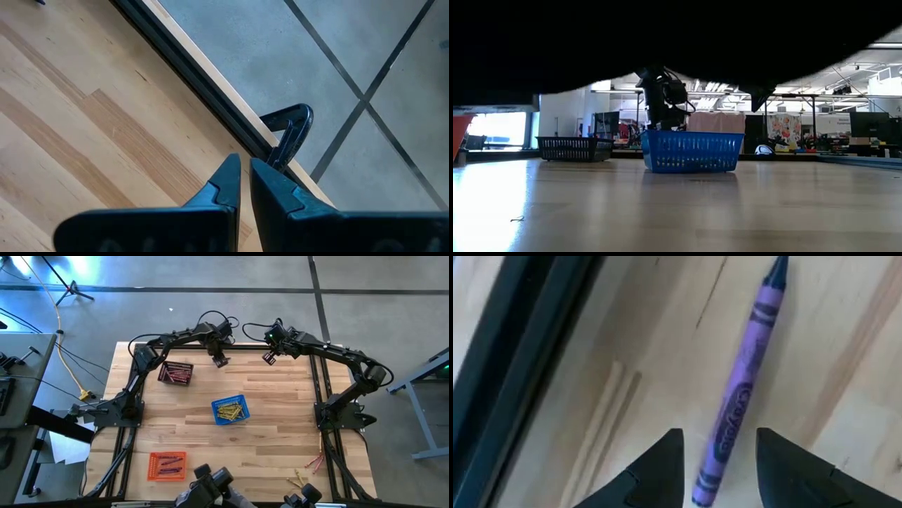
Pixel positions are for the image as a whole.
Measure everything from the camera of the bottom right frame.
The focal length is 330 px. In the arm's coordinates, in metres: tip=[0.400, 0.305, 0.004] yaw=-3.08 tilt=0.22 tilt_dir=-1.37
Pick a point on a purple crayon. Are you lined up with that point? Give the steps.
Purple crayon: pixel (736, 396)
Spot straight below the gripper: (722, 440)
Error right in the image ≈ 0.005 m
Error up in the image ≈ 0.016 m
Image right, in the arm's axes = (cos(yaw), sin(yaw)) = (cos(-3.08), sin(-3.08)) = (-0.998, -0.062)
Image up, in the arm's axes = (-sin(yaw), cos(yaw)) = (0.062, -0.998)
Move = error right × image right + error up × image up = 0.005 × (-0.998, -0.062) + 0.016 × (0.062, -0.998) = (-0.004, -0.016) m
New position = tip + move = (0.400, 0.305) + (-0.004, -0.016) = (0.396, 0.289) m
Distance to move = √((-0.004)² + (-0.016)²) = 0.016 m
Lined up (within 0.02 m)? 0.016 < 0.02, so yes
